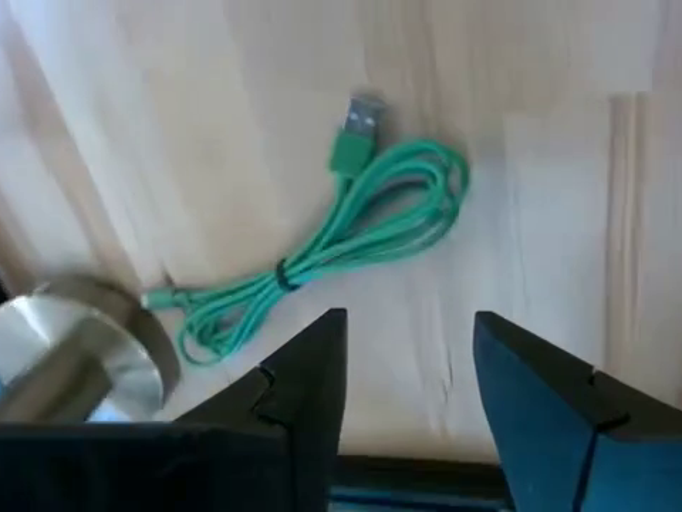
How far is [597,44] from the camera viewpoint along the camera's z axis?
0.134 meters

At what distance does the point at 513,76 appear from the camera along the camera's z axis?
14.6cm

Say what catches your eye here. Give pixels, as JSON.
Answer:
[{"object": "green USB cable", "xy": [338, 243]}]

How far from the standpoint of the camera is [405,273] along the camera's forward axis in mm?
192

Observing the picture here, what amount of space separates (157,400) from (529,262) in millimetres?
206

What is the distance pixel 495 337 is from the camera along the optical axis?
89mm

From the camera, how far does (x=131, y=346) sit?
9.48 inches

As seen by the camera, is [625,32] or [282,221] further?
[282,221]

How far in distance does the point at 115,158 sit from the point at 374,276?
12.8cm

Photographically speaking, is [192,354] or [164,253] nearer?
[164,253]

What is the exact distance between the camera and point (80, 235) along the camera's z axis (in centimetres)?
24.3

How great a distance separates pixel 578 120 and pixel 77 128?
8.15 inches

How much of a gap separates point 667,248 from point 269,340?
177 millimetres

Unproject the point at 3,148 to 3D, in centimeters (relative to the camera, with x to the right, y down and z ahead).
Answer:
(-16.3, -5.2, 23.3)

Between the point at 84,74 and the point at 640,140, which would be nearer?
the point at 640,140

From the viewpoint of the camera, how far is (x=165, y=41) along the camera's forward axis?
7.09 inches

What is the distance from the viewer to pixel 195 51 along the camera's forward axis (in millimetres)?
178

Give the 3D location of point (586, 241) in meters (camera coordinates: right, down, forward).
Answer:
(0.089, -0.005, 0.162)
